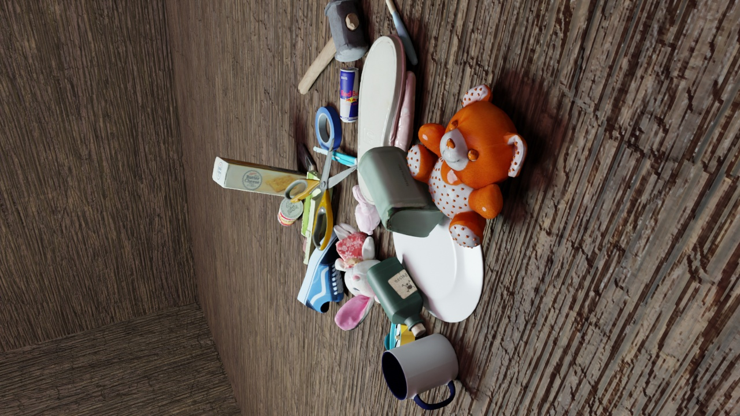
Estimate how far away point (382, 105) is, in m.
0.809
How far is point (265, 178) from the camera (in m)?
1.204
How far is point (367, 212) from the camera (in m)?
0.927
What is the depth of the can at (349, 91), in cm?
95.5
